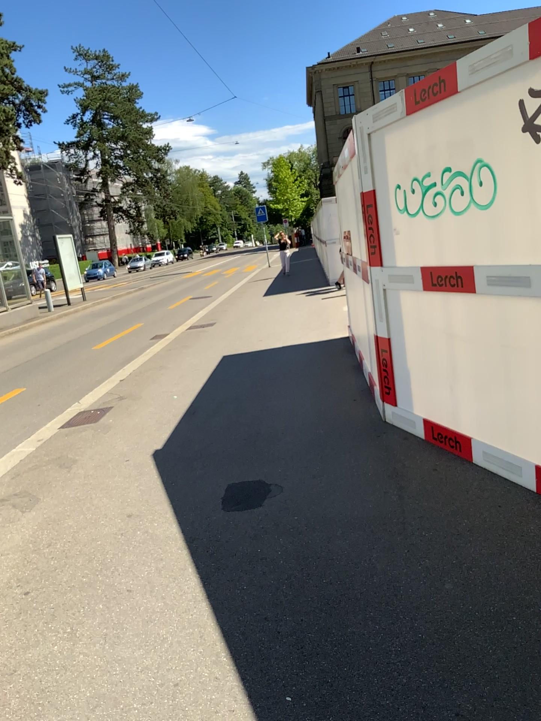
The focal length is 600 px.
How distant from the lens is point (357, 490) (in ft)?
11.0

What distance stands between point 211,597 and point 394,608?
76 cm

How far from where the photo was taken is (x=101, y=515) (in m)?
3.56

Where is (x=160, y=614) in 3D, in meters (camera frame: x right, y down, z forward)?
(-0.45, 1.05, 2.48)

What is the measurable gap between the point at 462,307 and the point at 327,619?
1.86 metres

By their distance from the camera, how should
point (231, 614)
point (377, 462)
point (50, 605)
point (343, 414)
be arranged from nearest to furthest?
point (231, 614) < point (50, 605) < point (377, 462) < point (343, 414)

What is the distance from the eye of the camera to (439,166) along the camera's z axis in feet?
10.7

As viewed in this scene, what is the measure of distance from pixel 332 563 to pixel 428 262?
1810 millimetres

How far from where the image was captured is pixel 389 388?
443 centimetres

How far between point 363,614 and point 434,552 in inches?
19.9

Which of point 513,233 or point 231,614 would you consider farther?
point 513,233

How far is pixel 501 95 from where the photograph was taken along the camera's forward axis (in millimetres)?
2695

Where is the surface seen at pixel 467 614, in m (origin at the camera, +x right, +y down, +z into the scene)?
(0.71, 0.93, 2.19)

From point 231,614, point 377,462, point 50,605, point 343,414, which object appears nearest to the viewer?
point 231,614

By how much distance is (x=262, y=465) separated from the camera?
3.94m

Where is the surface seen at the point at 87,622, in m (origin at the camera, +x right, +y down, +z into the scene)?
(-0.76, 1.09, 2.49)

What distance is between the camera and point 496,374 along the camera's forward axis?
10.4 ft

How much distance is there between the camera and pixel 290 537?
2.94 metres

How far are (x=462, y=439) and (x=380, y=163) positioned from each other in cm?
179

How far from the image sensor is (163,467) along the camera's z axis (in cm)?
413

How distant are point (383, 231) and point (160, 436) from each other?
243cm

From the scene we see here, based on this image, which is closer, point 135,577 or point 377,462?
point 135,577
